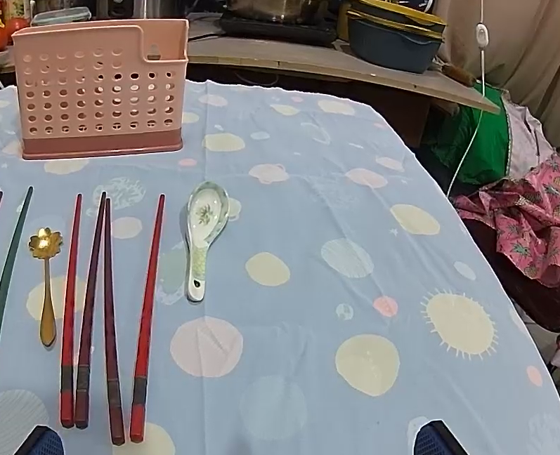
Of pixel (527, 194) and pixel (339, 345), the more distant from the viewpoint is pixel (527, 194).
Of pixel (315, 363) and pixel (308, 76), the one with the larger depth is pixel (308, 76).
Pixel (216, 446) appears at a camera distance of 210 millimetres.
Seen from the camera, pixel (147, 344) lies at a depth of 257 millimetres.
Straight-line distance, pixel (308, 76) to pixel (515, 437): 796 millimetres.
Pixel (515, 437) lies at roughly 240 millimetres from the camera.
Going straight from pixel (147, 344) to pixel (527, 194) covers 1044 millimetres.
